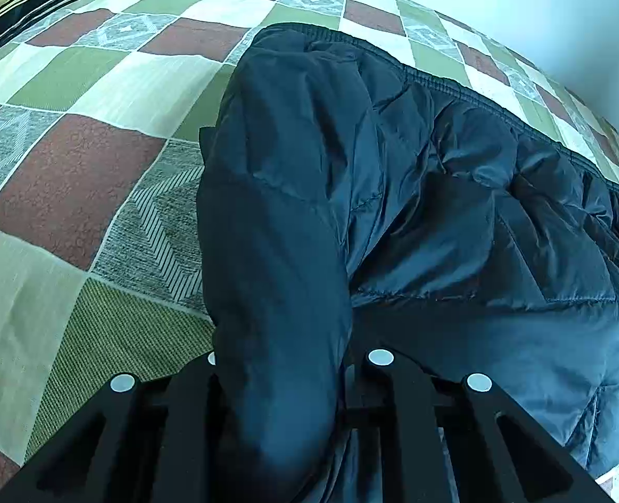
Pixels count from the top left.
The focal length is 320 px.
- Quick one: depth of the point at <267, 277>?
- 3.6 in
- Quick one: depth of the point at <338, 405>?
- 3.2 in
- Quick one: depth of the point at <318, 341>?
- 3.4 in
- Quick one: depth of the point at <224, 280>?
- 3.6 in
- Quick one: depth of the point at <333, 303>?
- 3.8 in
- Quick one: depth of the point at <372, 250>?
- 6.4 in
